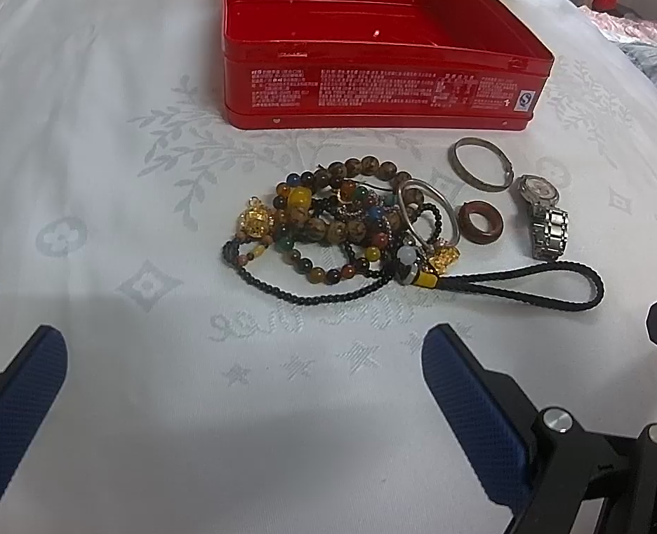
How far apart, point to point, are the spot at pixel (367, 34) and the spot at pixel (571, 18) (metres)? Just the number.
0.416
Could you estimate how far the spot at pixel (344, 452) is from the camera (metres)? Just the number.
0.177
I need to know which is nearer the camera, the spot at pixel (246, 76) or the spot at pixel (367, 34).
spot at pixel (246, 76)
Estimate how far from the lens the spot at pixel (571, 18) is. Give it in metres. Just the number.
0.521
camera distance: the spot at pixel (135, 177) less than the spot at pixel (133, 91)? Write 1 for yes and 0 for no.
1
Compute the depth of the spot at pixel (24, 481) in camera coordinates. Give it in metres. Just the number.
0.142
